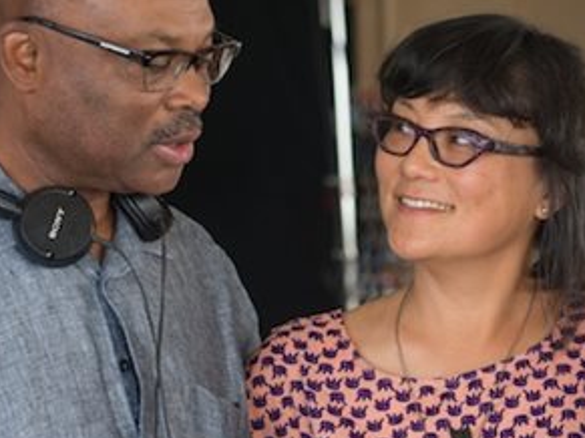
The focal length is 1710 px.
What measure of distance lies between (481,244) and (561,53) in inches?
13.0

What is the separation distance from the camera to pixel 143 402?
2.30m

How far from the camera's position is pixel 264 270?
23.2 ft

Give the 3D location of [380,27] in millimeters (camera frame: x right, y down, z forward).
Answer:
(410, -889, 7942)

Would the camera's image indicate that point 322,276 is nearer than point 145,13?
No

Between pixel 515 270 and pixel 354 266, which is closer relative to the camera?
pixel 515 270

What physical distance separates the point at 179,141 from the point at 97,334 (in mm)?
280

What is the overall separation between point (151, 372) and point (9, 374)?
0.24 m

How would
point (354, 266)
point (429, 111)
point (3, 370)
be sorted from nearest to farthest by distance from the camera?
point (3, 370) → point (429, 111) → point (354, 266)

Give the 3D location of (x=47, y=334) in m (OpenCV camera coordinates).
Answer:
(-0.32, 0.15, 2.23)

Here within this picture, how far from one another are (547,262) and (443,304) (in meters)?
0.20

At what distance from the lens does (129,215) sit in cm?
245

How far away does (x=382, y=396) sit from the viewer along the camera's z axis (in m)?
2.63

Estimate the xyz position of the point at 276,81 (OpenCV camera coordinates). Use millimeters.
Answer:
(-64, -556, 6939)

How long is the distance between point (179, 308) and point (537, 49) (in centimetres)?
70

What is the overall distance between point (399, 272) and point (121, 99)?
4.17 meters

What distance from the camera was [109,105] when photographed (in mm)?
2247

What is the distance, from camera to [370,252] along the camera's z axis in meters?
6.95

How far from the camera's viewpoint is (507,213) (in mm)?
2657

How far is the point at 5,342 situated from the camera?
2.19 meters

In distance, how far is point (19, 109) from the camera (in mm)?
2252

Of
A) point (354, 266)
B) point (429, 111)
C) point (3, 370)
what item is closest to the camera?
point (3, 370)

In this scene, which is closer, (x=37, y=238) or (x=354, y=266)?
(x=37, y=238)
